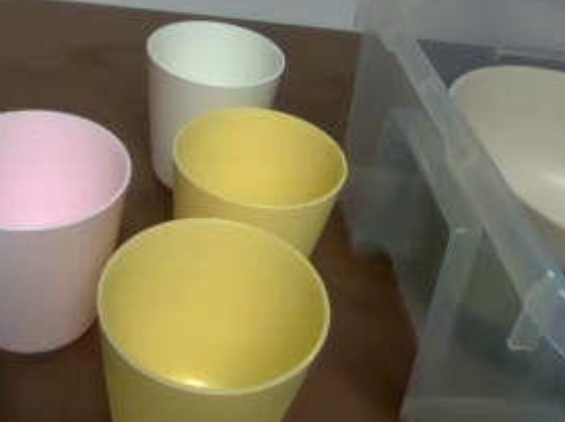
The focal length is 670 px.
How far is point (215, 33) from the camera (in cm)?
38.8
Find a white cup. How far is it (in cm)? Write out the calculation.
Position in the image: (215, 62)
Opposite edges: (151, 105), (271, 100)
Span in the image = √((271 − 151)² + (105 − 100)²) = 120 px
Actual span ≈ 6.4 cm
Distance = focal length × actual span ÷ span in the image = 670 × 6.4 ÷ 120 = 35.7 cm
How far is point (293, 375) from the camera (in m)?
0.195
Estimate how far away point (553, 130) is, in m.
0.373
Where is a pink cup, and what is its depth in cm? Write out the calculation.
Position in the image: (27, 173)
Opposite edges: (29, 112), (29, 350)
Span in the image = 350 − 112 = 238 px
Actual span ≈ 10.0 cm
Distance = focal length × actual span ÷ span in the image = 670 × 10.0 ÷ 238 = 28.2 cm
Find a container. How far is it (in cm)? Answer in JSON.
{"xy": [510, 330], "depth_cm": 19.8}
